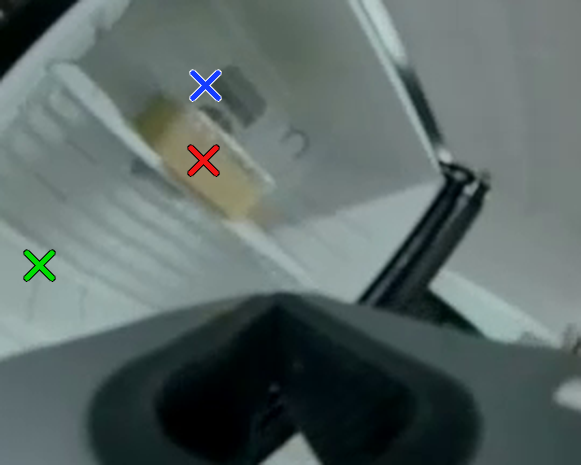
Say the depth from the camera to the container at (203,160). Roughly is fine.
9 inches.

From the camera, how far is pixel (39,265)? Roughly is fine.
13 inches.

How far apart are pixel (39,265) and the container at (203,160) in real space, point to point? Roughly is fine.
11 inches.

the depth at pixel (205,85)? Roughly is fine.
14 inches.

